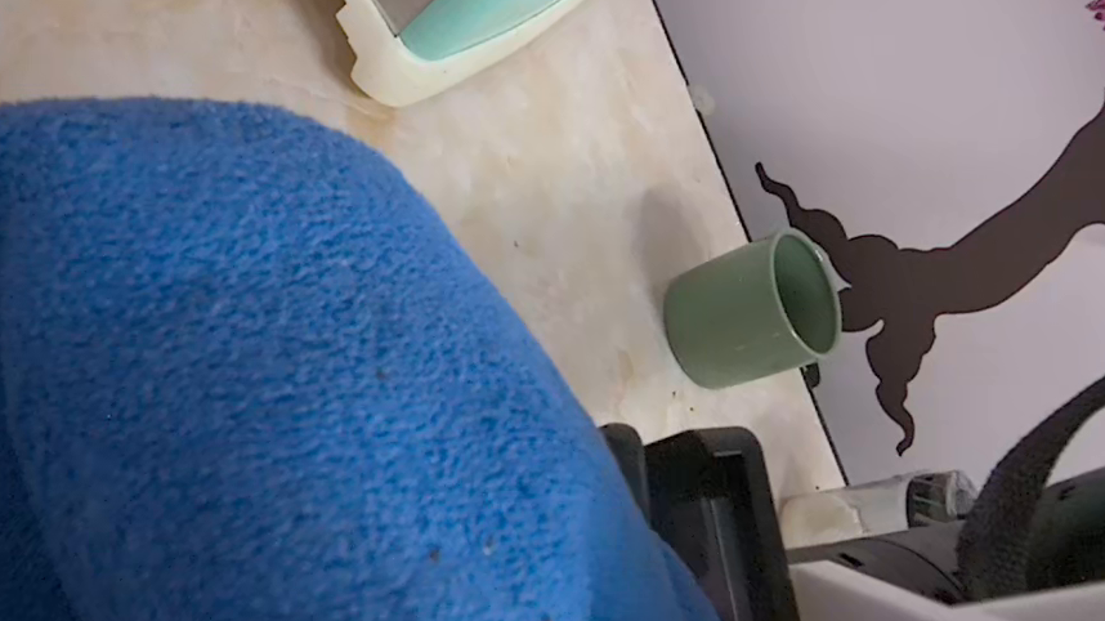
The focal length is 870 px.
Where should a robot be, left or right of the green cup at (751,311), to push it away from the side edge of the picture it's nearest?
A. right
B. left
A
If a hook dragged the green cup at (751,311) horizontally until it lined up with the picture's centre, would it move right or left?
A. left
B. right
A
